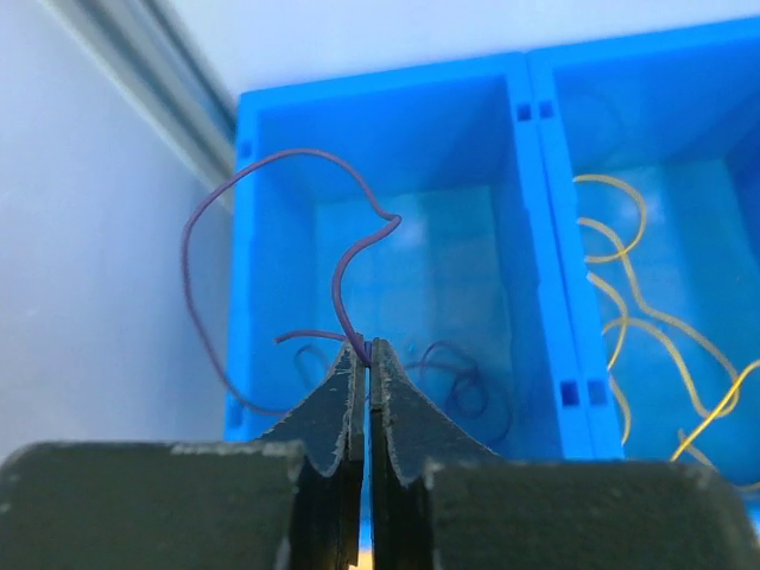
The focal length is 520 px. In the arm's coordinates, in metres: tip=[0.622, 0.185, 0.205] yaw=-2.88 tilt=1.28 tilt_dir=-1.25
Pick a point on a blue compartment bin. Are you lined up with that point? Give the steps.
Blue compartment bin: at (710, 113)
Spot straight below the gripper: (422, 426)
Offset right in the picture ≈ 0.175 m
Offset up in the picture ≈ 0.163 m
Picture right, in the arm's axes = (cos(yaw), sin(yaw)) = (cos(-2.88), sin(-2.88)) = (-0.966, -0.259)
Picture up, in the arm's axes = (-sin(yaw), cos(yaw)) = (0.259, -0.966)
Move = offset right × picture right + offset up × picture up = 0.175 × (-0.966, -0.259) + 0.163 × (0.259, -0.966) = (-0.127, -0.203) m
New position = tip + move = (0.622, 0.185) + (-0.127, -0.203) = (0.495, -0.018) m
Distance to move = √((-0.127)² + (-0.203)²) = 0.239 m
Lined up (within 0.02 m)? 0.239 ≥ 0.02, so no
